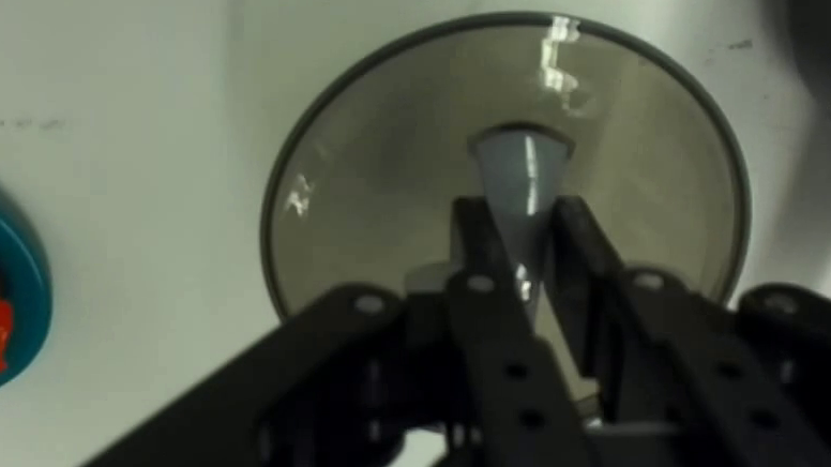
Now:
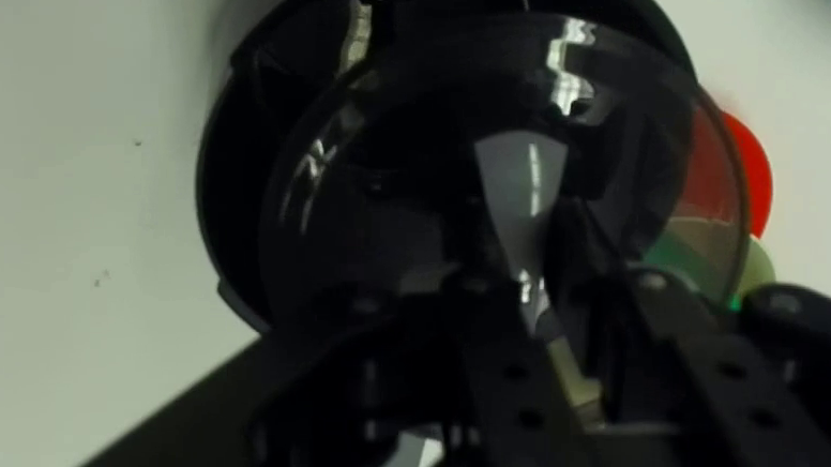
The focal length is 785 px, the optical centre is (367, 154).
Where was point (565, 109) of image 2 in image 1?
moved
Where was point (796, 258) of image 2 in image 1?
out of view
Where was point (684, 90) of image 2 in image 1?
moved
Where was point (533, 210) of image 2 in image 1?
moved
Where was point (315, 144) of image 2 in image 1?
moved
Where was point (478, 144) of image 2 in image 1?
moved
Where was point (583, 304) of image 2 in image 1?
on the gripper
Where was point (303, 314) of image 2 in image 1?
on the gripper
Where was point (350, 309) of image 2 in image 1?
on the gripper
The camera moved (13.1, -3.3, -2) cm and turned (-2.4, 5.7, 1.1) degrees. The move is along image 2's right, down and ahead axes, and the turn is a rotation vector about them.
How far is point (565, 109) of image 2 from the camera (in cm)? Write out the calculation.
Match in image 1: it moved, so can't triangulate
Depth by eye ≈ 15.1 cm
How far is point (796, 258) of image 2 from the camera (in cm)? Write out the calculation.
Match in image 1: out of view, so can't triangulate
Depth by eye ≈ 31.7 cm
